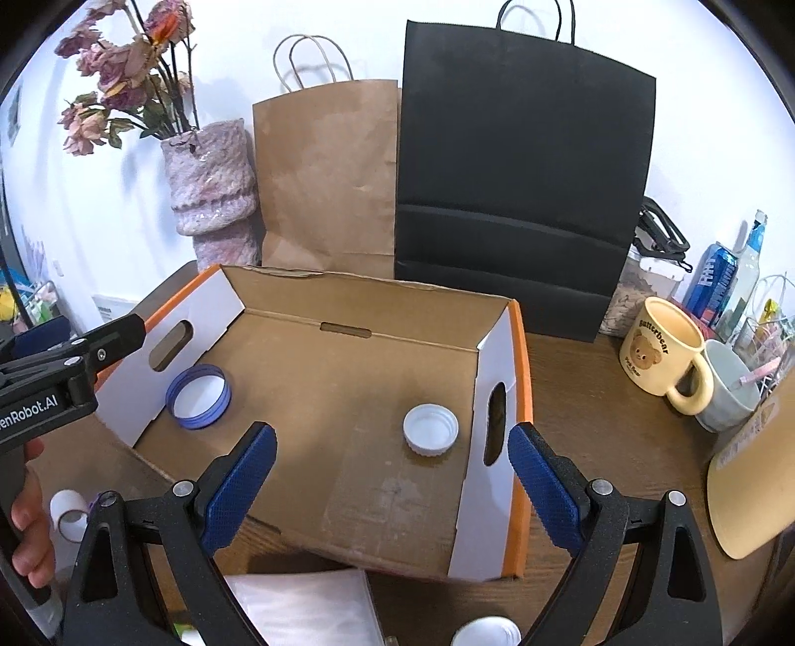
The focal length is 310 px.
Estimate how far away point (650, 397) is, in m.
0.245
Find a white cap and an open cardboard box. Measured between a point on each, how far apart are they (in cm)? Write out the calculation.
White cap: at (431, 428), depth ≈ 21.6 cm
Open cardboard box: at (377, 293), depth ≈ 28.5 cm
Offset in the image plane ≈ 11.6 cm
Depth offset = 28.5 − 21.6 = 6.9 cm
Straight-line distance = √(offset in the image plane² + depth offset²) = √(11.6² + 6.9²) = 13.5 cm
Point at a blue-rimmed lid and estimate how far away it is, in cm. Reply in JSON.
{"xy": [198, 396], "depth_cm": 24.3}
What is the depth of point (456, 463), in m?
0.208
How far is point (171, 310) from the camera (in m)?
0.247
